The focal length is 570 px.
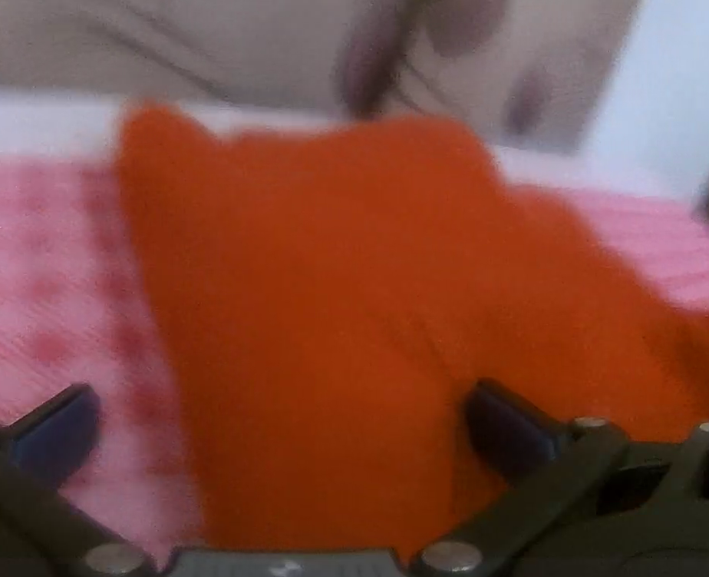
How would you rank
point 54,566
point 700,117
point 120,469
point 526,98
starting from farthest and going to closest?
1. point 700,117
2. point 526,98
3. point 120,469
4. point 54,566

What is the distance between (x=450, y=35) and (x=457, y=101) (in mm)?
44

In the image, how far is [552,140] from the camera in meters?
0.422

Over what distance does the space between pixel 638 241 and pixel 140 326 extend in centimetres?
37.7

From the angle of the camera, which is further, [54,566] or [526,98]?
[526,98]

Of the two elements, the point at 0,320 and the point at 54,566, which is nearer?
the point at 54,566

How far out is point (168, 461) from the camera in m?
0.143

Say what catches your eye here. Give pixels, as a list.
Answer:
- orange garment [330, 279]

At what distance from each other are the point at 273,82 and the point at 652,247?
31.8 cm

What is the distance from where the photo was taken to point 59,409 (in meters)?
0.102

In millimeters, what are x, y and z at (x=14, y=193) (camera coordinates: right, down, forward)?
(-140, -38, 201)

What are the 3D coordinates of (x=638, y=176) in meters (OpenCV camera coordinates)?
(0.302, -0.111, 0.534)

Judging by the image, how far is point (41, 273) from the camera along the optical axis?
17.7 cm

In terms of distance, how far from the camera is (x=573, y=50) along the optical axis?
359 mm

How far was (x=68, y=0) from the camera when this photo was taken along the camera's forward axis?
212 mm

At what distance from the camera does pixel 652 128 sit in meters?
0.495

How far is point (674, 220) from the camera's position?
1.613 feet

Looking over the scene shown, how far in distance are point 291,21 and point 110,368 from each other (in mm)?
205
